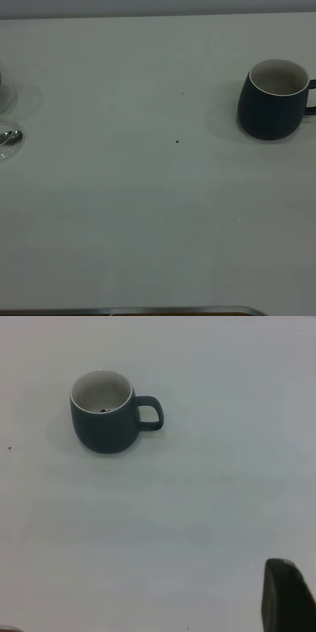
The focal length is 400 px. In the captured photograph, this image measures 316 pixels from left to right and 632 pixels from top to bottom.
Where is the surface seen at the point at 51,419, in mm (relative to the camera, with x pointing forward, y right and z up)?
(592, -155, 79)

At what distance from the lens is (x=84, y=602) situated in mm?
453

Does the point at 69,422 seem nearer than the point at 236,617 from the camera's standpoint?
No

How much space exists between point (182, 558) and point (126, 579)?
70 mm

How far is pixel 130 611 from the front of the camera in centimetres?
44.7

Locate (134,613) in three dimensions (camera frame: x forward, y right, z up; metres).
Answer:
(0.446, -0.026, -0.155)

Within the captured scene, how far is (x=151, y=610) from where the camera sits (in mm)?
447

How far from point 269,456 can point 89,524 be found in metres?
0.26

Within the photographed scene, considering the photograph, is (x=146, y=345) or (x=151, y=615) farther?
(x=146, y=345)

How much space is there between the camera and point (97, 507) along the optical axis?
0.52 metres

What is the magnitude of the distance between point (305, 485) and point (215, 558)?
0.16m

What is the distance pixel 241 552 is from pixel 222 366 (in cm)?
31.3

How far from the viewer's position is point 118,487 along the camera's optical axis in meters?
0.53

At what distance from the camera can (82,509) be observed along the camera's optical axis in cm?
51.4

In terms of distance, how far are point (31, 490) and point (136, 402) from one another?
0.585ft

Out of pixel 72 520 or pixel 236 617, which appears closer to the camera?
pixel 236 617

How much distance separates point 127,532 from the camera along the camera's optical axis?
0.50m

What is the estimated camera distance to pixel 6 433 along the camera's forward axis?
1.897ft

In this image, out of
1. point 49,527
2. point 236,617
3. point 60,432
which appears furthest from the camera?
point 60,432

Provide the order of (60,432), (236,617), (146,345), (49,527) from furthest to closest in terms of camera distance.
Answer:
1. (146,345)
2. (60,432)
3. (49,527)
4. (236,617)

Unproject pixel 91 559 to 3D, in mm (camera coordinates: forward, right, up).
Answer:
(480, -79, -102)

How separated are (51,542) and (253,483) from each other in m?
0.27

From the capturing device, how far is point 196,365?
0.65 metres
